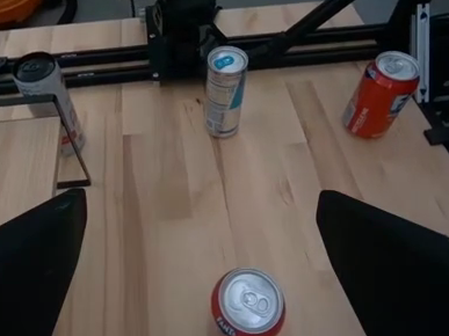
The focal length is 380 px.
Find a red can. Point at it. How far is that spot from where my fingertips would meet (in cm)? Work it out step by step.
Where the fingertips would meet: pixel (206, 209), depth ≈ 11.0 cm
Red can: pixel (247, 302), depth ≈ 32.0 cm
Ahead = object depth - fingertip depth = 32.0 - 11.0 = 21.0 cm
Right of the fingertips ≈ 5.5 cm
Down from the fingertips ≈ 11.7 cm
Straight-line distance = sqrt(ahead^2 + right^2 + down^2) = sqrt(21.0^2 + 5.5^2 + 11.7^2) = 24.7 cm
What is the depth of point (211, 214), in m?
0.503
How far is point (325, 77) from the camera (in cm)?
64.9
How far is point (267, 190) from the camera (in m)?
0.521
